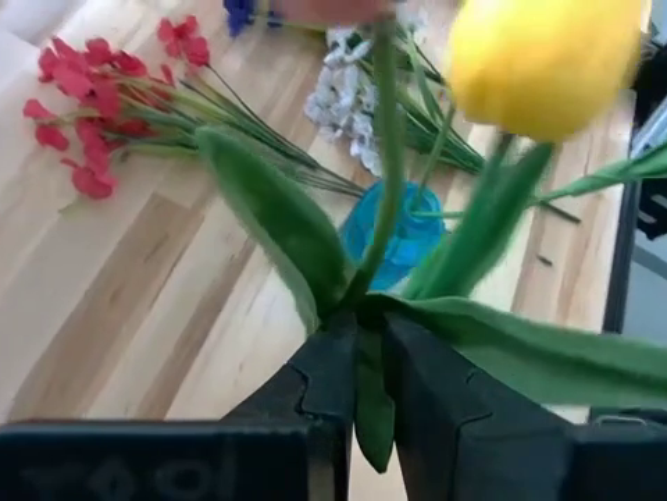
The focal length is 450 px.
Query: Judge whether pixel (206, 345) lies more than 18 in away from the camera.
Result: No
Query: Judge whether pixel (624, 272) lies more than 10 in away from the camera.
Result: Yes
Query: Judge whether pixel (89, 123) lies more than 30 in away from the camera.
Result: No
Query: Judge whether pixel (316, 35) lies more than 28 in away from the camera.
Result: No
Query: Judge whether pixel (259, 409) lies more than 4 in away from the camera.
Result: No
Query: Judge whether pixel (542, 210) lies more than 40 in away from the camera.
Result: No
